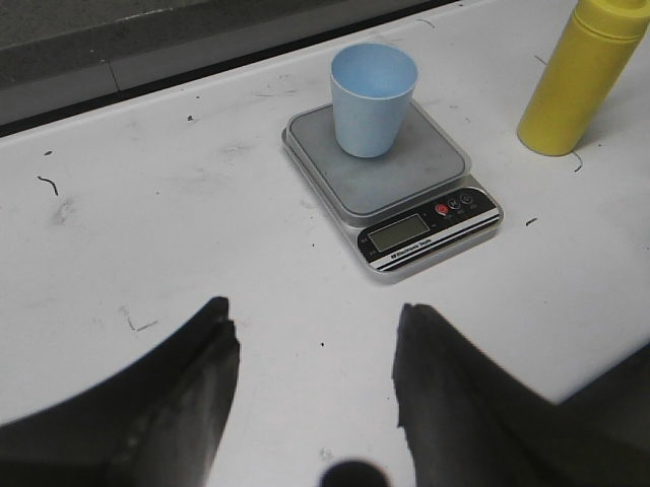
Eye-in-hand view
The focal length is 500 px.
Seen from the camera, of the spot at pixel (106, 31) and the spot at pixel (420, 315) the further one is the spot at pixel (106, 31).
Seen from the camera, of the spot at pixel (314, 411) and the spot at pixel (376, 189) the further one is the spot at pixel (376, 189).
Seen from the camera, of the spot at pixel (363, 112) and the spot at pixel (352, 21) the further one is the spot at pixel (352, 21).
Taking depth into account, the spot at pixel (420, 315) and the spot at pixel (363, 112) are 33 centimetres apart.
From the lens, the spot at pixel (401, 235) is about 44 centimetres away.
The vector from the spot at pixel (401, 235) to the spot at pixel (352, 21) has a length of 36 centimetres.
